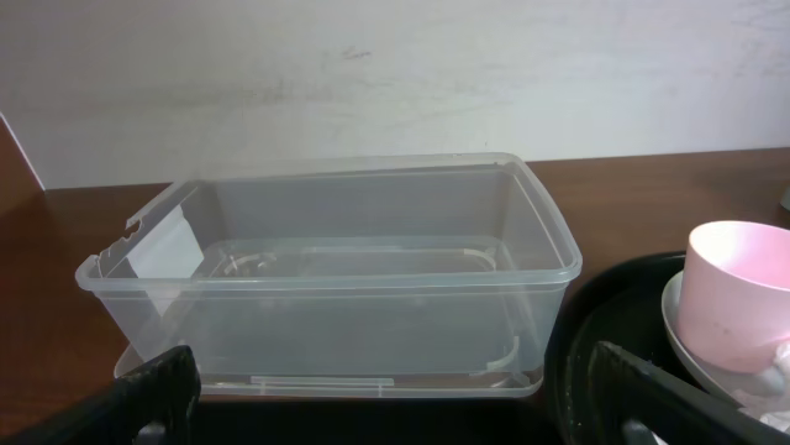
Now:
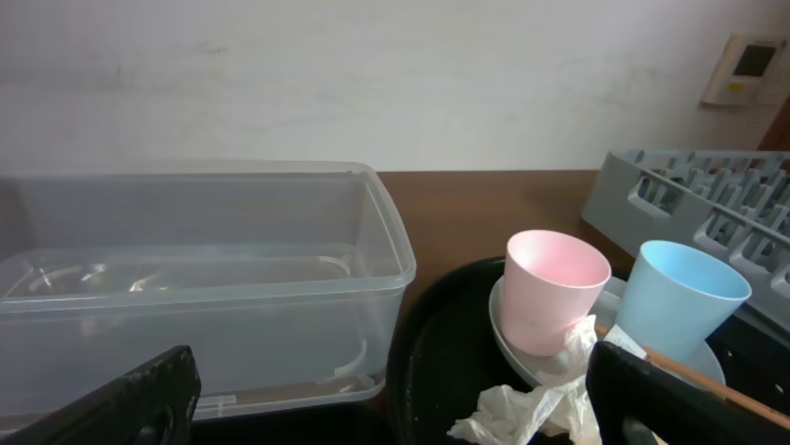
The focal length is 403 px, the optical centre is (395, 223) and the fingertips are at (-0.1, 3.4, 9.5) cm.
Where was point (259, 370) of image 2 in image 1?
[415, 357]
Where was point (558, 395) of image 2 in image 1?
[783, 423]
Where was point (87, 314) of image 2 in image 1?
[263, 295]
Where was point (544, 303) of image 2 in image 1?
[746, 308]
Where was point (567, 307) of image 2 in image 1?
[779, 314]
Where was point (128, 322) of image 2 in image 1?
[297, 304]
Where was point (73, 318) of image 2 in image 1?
[253, 298]
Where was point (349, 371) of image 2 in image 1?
[503, 366]
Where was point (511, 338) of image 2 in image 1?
[693, 347]
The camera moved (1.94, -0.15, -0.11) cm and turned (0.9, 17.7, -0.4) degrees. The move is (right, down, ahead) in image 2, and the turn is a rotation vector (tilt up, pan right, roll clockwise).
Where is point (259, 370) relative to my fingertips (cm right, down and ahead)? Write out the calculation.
Same point in image 1: (415, 357)
Lens distortion: small
With the camera's turn undone = (415, 357) rotated by (-0.9, -17.7, 0.4) degrees = (287, 368)
Parallax in x = 287 − 259 = 28 px
Pixels from centre = 287 − 395 = -108 px
Depth = (focal length × move right − pixels from centre × move ahead) / parallax = (403 × 1.94 − (-108) × (-0.11)) / 28 = (781.82 − 11.88) / 28 = 769.94 / 28 = 27.5 cm
Right of the camera = (x − centre x) × depth / focal length = (259 − 395) × 27.5 / 403 = -9.3 cm
Down from the camera = (y − centre y) × depth / focal length = (370 − 223) × 27.5 / 403 = 10.0 cm
From the fingertips = (right, down, depth) − fingertips = (-9.3, 10.0, 27.5) − (-0.1, 3.4, 9.5) = (-9.2, 6.6, 18.0) cm
Would the fingertips close on that exact spot? no
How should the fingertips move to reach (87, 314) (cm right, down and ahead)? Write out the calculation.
Same point in image 1: (263, 295)
Lens distortion: small, but the parallax is too slight for a reliable depth
Estimated depth ≈ 20.9 cm
Right of the camera ≈ -16.3 cm
Down from the camera ≈ 4.8 cm
From the fingertips = (right, down, depth) − fingertips = (-16.3, 4.8, 20.9) − (-0.1, 3.4, 9.5) = (-16.2, 1.4, 11.4) cm
Would the fingertips close on that exact spot? no
